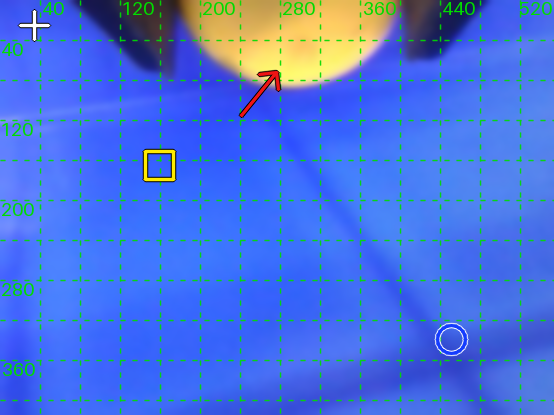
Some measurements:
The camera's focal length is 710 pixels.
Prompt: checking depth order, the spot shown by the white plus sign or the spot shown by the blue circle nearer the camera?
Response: The spot shown by the blue circle.

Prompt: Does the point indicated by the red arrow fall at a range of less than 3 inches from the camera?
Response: no

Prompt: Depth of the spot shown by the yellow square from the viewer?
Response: Depth: 6.6 inches.

